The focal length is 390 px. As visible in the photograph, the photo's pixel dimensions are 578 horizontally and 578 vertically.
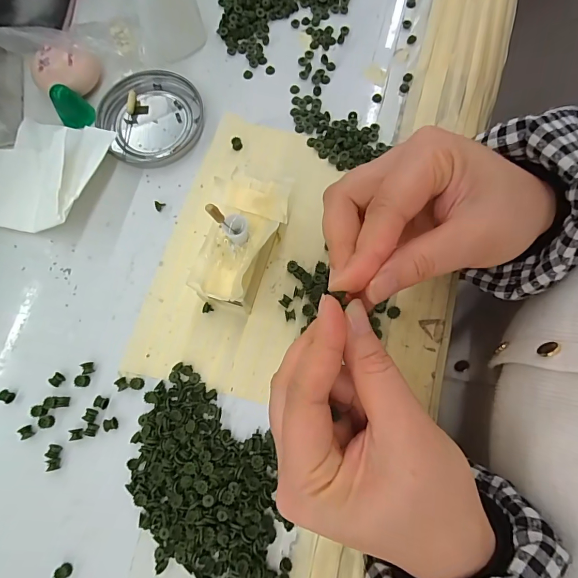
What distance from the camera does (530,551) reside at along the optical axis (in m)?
0.148

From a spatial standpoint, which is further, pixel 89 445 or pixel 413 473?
pixel 89 445

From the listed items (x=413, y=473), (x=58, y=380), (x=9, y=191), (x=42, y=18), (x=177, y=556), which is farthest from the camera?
(x=42, y=18)

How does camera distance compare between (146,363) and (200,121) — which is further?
(200,121)

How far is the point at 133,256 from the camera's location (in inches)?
10.60

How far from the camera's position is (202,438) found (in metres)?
0.228

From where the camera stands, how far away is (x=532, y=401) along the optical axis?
201mm

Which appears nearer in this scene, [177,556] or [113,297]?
[177,556]

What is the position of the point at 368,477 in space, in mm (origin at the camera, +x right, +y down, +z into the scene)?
(30, 72, 147)

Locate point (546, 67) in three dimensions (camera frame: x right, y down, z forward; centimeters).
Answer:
(91.9, -79.0, 137.3)

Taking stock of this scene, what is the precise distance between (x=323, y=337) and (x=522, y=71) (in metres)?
1.659

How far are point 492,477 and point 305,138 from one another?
0.799 ft

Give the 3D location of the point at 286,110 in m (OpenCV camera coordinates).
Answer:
(-0.002, -0.136, 0.294)

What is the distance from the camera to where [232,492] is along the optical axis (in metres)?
0.218

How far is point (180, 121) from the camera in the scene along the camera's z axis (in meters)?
0.295

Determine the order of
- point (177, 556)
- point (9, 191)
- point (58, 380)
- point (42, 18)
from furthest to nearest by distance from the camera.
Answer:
1. point (42, 18)
2. point (9, 191)
3. point (58, 380)
4. point (177, 556)

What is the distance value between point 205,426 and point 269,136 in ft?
0.683

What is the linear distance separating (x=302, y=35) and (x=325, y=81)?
1.87 inches

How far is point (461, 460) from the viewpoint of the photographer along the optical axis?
6.25 inches

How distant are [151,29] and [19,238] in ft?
0.590

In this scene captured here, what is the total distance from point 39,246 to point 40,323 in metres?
0.056

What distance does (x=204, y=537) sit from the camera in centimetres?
21.1

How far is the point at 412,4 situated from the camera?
0.313 metres
